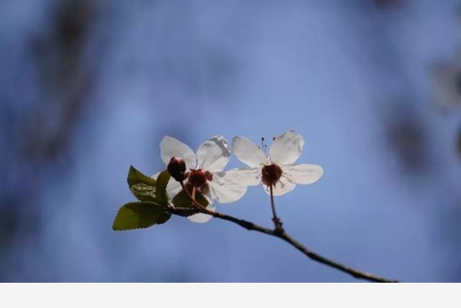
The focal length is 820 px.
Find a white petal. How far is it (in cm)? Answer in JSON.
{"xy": [302, 173], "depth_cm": 23.1}
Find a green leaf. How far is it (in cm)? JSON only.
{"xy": [137, 216], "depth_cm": 21.9}
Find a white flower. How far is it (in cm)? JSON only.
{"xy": [274, 164], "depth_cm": 23.3}
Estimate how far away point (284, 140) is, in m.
0.23
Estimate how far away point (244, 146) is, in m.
0.23
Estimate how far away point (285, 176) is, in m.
0.23
